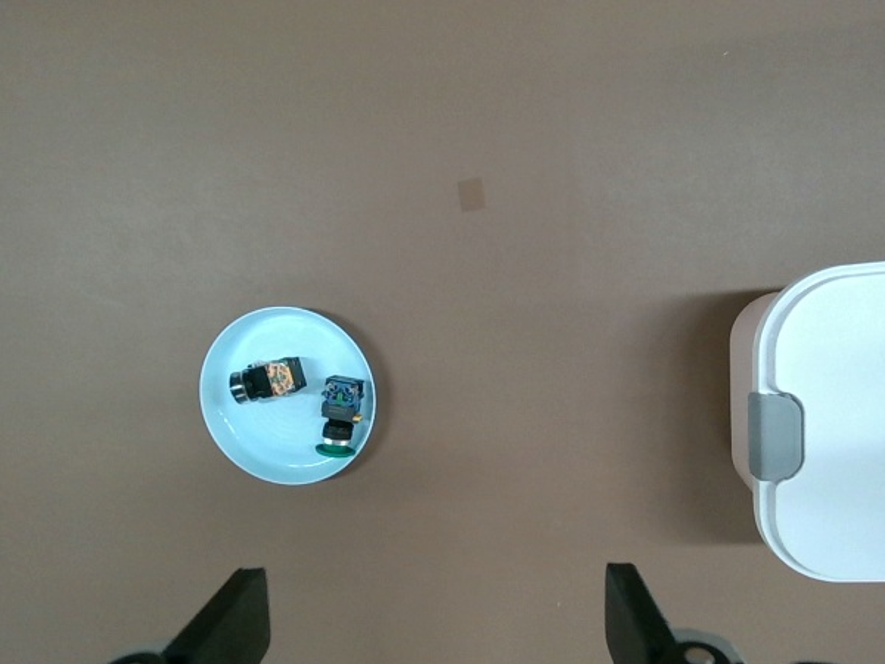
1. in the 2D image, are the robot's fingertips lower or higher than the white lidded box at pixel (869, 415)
Lower.
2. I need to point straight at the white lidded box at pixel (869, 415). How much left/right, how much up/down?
Right: 29.0 centimeters / up: 0.2 centimeters.
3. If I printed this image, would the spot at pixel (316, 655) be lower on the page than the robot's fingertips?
Yes.
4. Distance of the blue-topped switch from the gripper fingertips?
Approximately 41.9 centimeters.
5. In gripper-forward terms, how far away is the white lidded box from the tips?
Approximately 24.1 centimeters.
